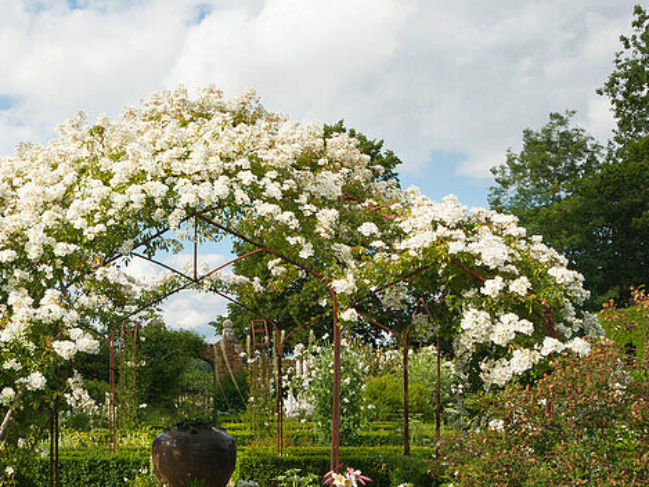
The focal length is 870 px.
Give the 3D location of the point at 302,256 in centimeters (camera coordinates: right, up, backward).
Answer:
(-20, -12, -752)

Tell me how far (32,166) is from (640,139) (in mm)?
28789

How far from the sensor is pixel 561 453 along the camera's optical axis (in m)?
3.52

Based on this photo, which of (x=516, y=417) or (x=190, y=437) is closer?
(x=516, y=417)

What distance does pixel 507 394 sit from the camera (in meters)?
3.95

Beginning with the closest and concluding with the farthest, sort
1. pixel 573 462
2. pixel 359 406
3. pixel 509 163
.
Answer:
pixel 573 462, pixel 359 406, pixel 509 163

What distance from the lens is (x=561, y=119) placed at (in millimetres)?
36112

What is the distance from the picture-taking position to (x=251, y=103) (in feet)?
30.9

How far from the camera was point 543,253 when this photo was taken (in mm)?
8093

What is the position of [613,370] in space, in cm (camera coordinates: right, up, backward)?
(121, -55, -391)

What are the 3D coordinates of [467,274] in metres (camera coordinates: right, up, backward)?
(1.24, -0.30, -8.04)

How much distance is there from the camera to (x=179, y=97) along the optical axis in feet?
30.4

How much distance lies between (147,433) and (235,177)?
6.53 meters

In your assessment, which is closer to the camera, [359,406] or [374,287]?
[374,287]

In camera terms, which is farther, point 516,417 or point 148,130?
point 148,130

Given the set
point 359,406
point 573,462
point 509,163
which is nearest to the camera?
point 573,462

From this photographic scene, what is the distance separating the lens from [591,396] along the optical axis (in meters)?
3.75

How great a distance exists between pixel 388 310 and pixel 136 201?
10.8 feet

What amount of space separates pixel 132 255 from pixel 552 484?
15.4ft

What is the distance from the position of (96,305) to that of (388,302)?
295 centimetres

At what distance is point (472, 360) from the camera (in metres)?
8.49

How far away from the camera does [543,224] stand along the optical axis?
108 feet

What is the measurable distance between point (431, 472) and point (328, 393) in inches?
342
